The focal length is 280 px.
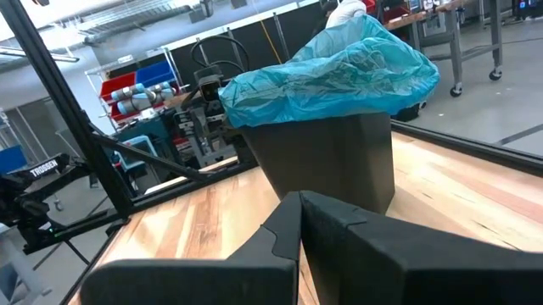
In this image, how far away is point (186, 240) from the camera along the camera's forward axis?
52.4cm

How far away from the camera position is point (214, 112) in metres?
0.585

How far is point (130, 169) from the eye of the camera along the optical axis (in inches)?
102.65

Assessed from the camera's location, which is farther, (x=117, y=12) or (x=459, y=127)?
(x=117, y=12)

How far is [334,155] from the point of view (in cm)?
32.4

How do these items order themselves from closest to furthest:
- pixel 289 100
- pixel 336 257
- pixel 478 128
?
pixel 336 257, pixel 289 100, pixel 478 128

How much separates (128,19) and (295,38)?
283.6cm

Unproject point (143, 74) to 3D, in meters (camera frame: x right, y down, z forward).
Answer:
(-2.023, -1.263, 4.281)

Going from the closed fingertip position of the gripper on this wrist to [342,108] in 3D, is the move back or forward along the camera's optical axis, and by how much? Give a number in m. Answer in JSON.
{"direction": "forward", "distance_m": 0.170}

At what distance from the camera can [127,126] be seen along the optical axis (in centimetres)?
249.2

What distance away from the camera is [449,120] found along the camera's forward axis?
2.653 m

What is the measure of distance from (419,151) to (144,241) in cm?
59.8

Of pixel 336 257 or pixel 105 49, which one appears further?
pixel 105 49

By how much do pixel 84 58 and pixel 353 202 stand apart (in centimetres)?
550.6

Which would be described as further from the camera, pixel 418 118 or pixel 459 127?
pixel 418 118

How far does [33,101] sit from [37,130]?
43.9 centimetres

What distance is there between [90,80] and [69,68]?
1.229ft

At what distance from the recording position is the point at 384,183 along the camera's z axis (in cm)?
38.9

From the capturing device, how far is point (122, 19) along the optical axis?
453.8cm

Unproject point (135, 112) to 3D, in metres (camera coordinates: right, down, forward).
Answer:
(-1.329, -0.417, 2.640)

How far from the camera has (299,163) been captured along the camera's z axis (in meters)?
0.356

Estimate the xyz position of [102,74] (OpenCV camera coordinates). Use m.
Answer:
(-2.868, -1.354, 4.574)

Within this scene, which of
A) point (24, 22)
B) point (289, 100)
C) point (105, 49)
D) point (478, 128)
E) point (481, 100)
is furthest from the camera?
point (105, 49)

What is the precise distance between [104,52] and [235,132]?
5073 mm

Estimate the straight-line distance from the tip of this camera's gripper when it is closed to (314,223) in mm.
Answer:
33

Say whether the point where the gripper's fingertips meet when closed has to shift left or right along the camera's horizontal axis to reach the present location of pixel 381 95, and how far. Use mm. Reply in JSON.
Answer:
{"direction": "right", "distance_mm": 98}

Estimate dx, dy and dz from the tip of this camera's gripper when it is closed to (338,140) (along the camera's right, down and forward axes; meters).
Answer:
(0.064, -0.036, 0.203)
